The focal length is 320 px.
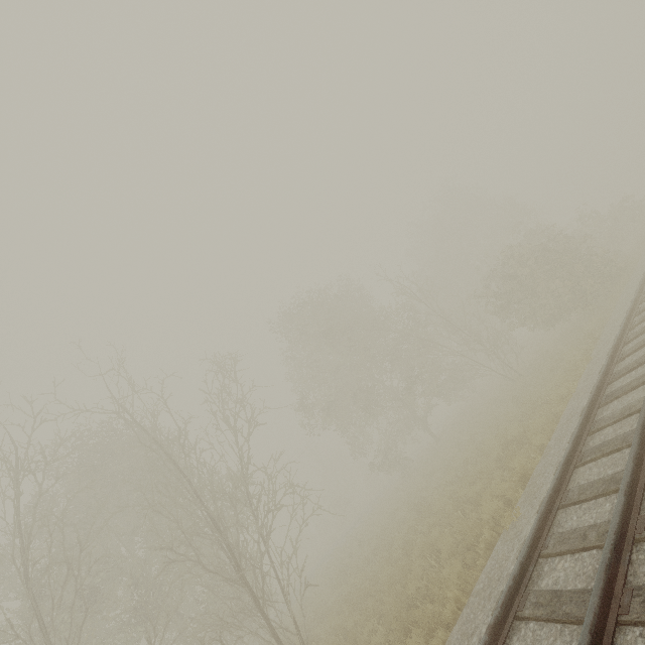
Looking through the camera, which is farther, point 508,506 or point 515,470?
point 515,470

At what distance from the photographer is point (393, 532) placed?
16.2m

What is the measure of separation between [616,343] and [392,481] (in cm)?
2866

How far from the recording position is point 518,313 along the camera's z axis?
19.0 m

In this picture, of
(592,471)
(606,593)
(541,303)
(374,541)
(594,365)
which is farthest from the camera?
(541,303)

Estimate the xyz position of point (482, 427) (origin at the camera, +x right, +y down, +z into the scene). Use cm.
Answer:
(878, 579, 1772)

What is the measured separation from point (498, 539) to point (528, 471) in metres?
1.89

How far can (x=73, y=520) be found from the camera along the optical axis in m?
17.2

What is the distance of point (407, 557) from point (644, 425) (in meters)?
9.02

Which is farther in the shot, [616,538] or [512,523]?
[512,523]

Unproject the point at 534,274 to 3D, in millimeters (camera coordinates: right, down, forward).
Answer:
(12005, -2709, 18250)

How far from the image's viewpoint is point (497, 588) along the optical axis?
5234 mm

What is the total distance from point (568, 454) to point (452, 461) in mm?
12474

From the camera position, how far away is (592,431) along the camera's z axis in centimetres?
647

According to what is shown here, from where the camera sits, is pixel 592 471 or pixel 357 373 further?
pixel 357 373

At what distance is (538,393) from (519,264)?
8.28 metres

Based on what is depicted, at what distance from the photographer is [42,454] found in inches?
480

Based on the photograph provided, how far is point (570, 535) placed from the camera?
4.61m

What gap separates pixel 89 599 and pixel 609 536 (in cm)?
1988

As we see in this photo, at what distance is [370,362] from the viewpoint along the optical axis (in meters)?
25.4

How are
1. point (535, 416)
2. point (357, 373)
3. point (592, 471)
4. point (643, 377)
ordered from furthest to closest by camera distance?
point (357, 373) → point (535, 416) → point (643, 377) → point (592, 471)
